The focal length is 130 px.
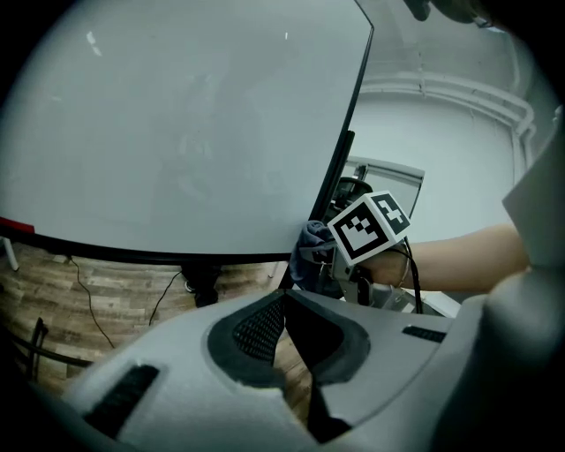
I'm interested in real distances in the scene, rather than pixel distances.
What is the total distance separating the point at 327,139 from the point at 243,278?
4.560 feet

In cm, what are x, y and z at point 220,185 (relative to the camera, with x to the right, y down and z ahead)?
(-8.6, -5.6, 17.1)

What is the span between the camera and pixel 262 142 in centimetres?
17.9

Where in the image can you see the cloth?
[309, 236]

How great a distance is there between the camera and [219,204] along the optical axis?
18.1 centimetres

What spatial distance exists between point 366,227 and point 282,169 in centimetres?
16.4

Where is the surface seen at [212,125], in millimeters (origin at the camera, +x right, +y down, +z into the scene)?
(-86, -125, 131)

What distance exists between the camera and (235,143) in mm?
157

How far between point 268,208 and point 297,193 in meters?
0.071

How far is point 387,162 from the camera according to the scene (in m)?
1.250

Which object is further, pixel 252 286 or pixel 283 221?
pixel 252 286

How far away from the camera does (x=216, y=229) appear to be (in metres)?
0.193

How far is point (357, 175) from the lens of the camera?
1632 mm

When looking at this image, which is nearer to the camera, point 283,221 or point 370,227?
point 370,227

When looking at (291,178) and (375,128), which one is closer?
(291,178)

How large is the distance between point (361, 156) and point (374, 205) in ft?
6.109

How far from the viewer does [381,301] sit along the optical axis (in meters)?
0.153

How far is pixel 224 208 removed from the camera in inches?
7.41
